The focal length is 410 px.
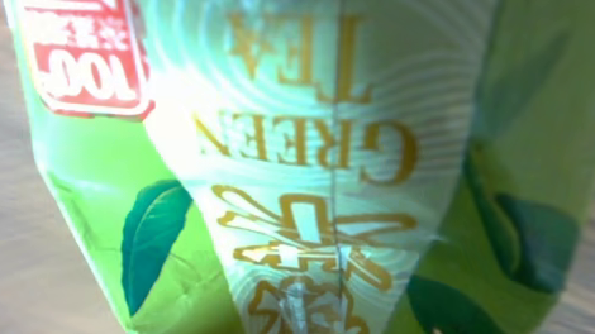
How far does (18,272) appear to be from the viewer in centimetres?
17.1

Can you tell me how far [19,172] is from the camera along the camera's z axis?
14.6cm

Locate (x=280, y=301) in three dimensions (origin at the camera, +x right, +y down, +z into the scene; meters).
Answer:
(-0.002, 0.017, 0.050)

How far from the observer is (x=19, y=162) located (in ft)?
0.472

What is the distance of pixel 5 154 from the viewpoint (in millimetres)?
144

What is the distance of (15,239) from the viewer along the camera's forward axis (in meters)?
0.163

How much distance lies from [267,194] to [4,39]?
0.404 ft

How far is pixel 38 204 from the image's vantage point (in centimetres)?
14.9

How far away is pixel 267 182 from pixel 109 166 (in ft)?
0.065

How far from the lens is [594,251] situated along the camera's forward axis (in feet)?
0.313

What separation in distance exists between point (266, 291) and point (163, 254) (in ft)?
0.044

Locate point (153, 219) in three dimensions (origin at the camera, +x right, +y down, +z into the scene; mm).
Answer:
(-17, 6, 49)

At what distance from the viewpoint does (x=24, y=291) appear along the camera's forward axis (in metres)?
0.176

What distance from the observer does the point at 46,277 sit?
16.7 centimetres

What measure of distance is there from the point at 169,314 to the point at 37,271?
0.495ft

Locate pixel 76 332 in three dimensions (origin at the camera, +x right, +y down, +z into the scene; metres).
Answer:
(-0.097, 0.073, 0.176)
